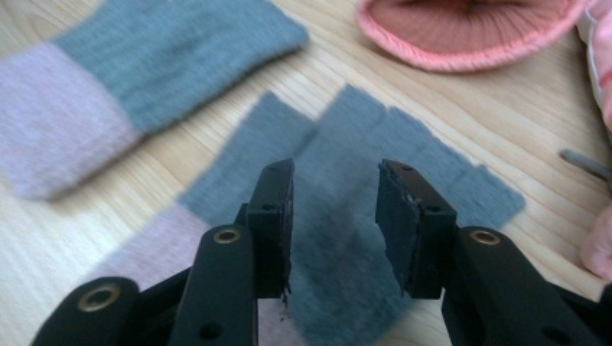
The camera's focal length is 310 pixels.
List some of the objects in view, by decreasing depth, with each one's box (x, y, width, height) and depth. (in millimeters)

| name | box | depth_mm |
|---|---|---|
| pink fabric item | [357, 0, 229, 72] | 161 |
| pink fabric item | [0, 43, 141, 156] | 134 |
| pink fabric item | [85, 205, 221, 141] | 130 |
| pink fabric item | [580, 206, 32, 75] | 117 |

